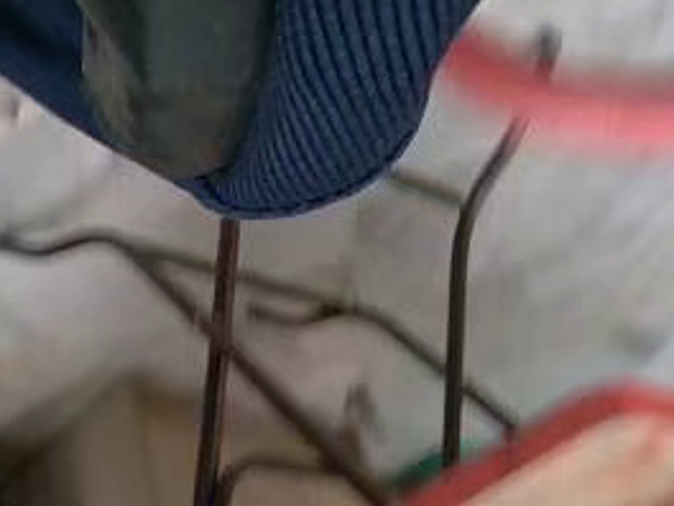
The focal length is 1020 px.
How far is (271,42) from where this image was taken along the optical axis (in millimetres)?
72

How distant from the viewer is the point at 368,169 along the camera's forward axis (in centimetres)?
8.9

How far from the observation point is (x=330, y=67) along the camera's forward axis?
7.3cm

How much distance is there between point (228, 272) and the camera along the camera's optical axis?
101.1cm

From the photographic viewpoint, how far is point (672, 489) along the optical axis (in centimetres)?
57.5

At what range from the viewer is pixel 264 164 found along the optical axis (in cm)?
8.8

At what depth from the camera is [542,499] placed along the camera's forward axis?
53.5 centimetres

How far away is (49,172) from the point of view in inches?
45.60

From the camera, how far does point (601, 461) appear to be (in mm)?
515

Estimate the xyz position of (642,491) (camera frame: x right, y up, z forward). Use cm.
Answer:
(15.8, -12.6, 56.6)
